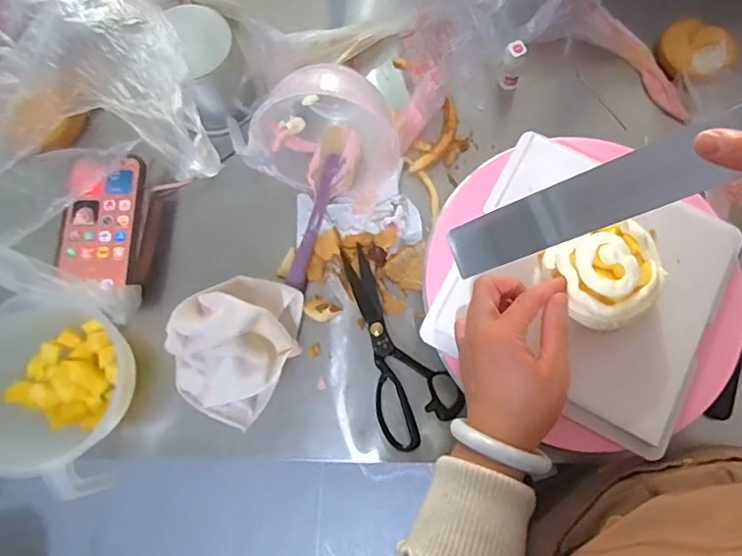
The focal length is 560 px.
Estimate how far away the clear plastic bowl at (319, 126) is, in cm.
61.1
